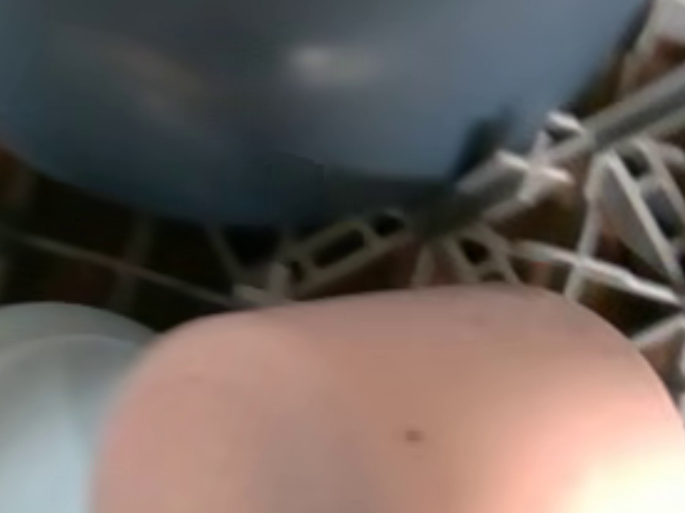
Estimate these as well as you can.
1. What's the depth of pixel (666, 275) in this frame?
23.6 cm
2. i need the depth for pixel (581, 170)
23.8 cm
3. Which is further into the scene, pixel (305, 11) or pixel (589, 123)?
Pixel (589, 123)
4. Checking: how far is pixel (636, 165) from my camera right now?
24.0 cm
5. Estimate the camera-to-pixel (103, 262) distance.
21.4 cm
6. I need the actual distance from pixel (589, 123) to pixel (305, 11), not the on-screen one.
11.2 cm
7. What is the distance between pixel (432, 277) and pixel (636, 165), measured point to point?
6.4 cm
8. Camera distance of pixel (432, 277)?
22.9 cm
